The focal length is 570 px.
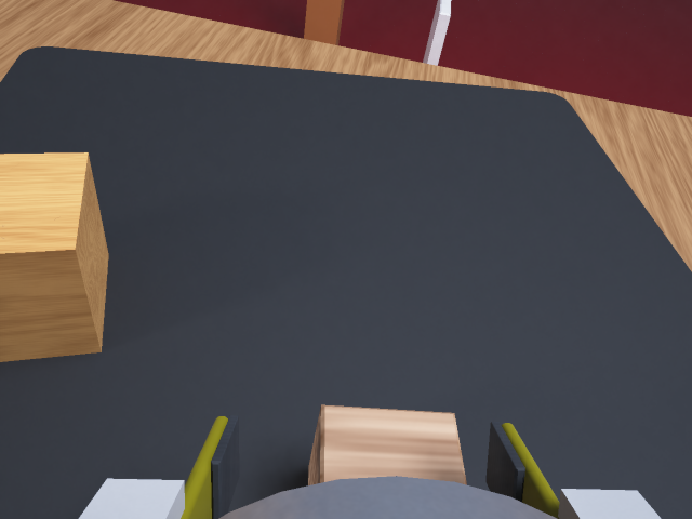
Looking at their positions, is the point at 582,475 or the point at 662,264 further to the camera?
the point at 662,264

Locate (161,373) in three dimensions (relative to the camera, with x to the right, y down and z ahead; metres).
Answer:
(-0.066, 0.041, 0.204)

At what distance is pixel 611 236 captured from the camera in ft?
0.985

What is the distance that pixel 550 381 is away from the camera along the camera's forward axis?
0.226m

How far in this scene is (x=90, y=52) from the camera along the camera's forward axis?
0.364m

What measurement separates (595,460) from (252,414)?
12.2 cm

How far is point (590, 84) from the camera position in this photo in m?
2.645

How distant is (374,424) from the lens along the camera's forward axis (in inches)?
6.19

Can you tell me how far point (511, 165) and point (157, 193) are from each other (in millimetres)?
199

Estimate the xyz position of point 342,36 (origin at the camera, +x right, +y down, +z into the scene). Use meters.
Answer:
(-0.018, -1.033, 2.649)

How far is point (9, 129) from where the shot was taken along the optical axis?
0.294m

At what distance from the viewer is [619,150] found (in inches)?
14.66

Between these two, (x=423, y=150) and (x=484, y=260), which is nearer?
(x=484, y=260)

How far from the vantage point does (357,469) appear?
0.147 m

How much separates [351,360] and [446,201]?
119 mm

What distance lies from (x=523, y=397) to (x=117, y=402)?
5.79 inches

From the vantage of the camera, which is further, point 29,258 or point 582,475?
point 582,475
